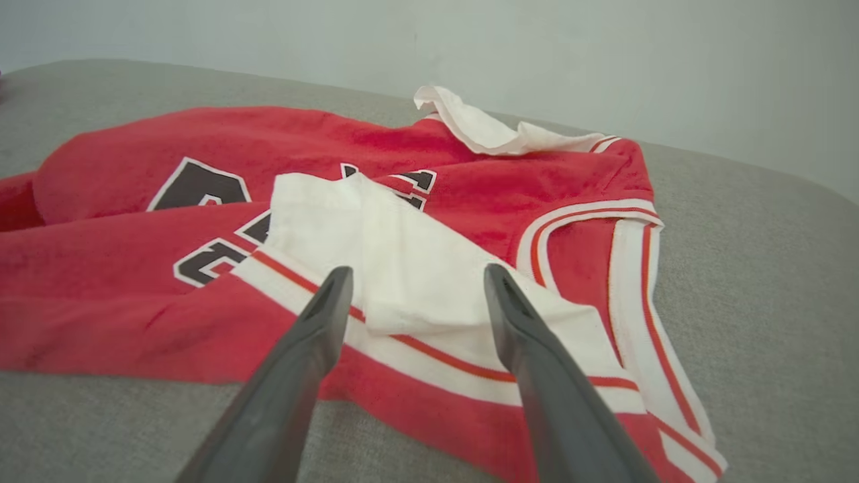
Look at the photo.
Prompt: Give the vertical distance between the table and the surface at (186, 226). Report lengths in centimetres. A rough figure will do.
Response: It's 3 cm up.

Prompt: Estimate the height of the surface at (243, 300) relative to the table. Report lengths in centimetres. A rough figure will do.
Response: It's 2 cm up.

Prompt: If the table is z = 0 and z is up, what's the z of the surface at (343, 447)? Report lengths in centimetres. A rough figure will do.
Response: It's 0 cm up.

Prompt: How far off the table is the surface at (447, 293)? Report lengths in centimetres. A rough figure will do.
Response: It's 3 cm up.

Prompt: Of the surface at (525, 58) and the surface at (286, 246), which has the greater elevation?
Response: The surface at (286, 246) is higher.

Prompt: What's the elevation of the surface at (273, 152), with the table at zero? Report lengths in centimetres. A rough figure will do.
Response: Its height is 3 cm.

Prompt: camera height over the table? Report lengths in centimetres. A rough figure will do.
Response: The camera is at 13 cm.

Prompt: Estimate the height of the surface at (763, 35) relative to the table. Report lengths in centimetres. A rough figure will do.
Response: Its height is 7 cm.

